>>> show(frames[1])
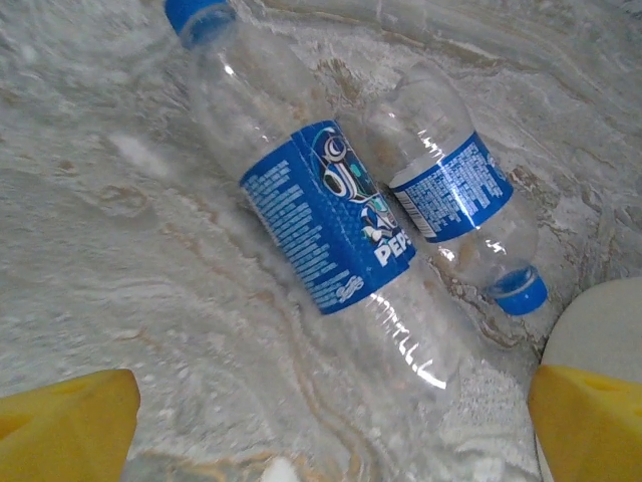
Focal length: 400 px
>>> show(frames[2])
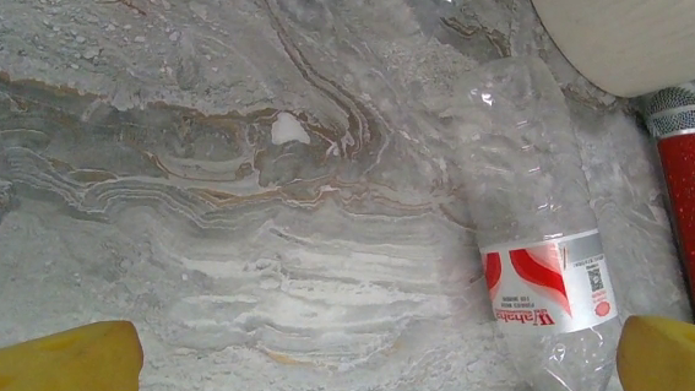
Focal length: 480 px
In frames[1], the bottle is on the right.
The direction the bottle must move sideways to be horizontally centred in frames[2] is left.
